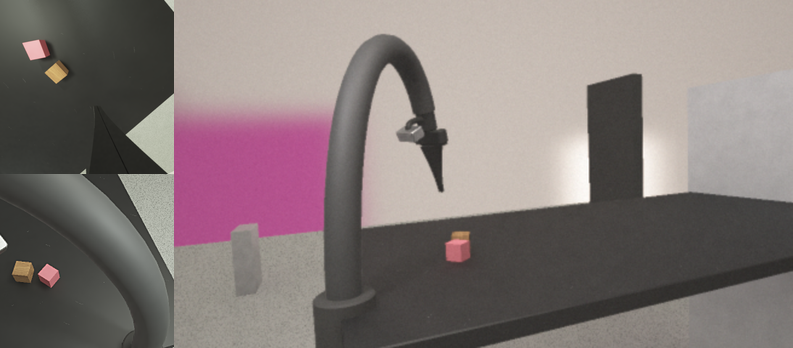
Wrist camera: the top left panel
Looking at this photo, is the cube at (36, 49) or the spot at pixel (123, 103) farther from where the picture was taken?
The farther one is the spot at pixel (123, 103).
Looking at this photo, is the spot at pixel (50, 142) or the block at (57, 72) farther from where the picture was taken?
The farther one is the spot at pixel (50, 142).
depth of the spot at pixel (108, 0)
I'd estimate 19.2 centimetres.
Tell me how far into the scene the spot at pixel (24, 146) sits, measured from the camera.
Approximately 41.3 centimetres.
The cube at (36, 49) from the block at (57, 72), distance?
Roughly 6.5 centimetres in a straight line.
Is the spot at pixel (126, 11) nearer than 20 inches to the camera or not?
yes
